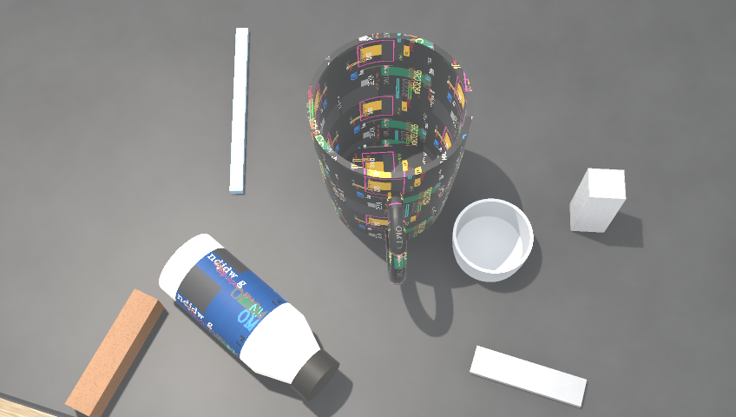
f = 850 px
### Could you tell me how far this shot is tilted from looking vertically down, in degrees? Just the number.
23

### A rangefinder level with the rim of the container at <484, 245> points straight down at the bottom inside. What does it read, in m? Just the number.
0.021

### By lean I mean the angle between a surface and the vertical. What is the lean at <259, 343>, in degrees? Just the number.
64

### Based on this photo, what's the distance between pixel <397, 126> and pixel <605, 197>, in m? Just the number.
0.149

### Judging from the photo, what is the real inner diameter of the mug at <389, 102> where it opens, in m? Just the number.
0.087

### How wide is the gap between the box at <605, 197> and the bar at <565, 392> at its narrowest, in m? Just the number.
0.096

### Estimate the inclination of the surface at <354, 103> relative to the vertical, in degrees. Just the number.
4

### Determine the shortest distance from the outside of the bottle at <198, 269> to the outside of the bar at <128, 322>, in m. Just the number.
0.007

